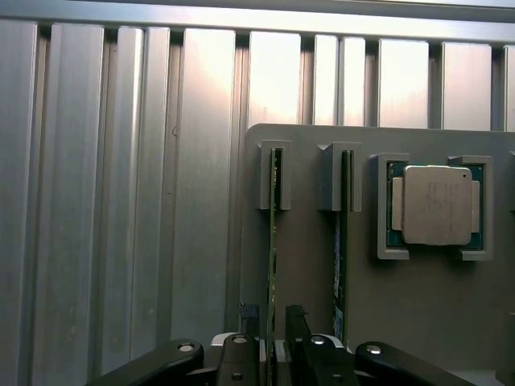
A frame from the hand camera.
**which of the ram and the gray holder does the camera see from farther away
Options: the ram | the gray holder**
the gray holder

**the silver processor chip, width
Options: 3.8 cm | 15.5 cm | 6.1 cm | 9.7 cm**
3.8 cm

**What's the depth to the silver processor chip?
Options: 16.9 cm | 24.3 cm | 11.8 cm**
16.9 cm

